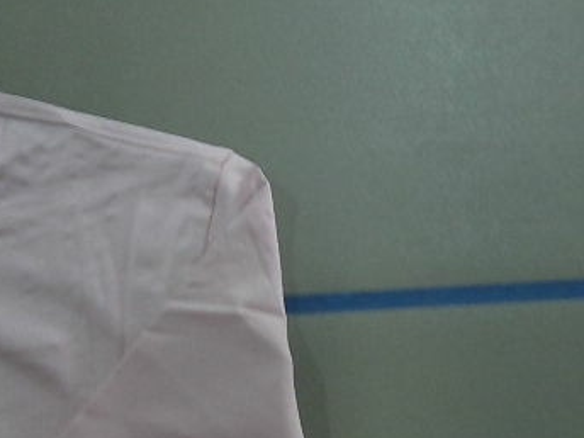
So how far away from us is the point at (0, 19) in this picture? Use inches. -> 17.5 inches.
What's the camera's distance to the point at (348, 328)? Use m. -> 0.378 metres.
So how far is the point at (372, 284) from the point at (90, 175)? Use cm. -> 15.6 centimetres.
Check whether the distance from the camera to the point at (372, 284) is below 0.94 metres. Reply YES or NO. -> YES.
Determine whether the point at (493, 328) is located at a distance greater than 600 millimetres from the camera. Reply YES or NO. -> NO.
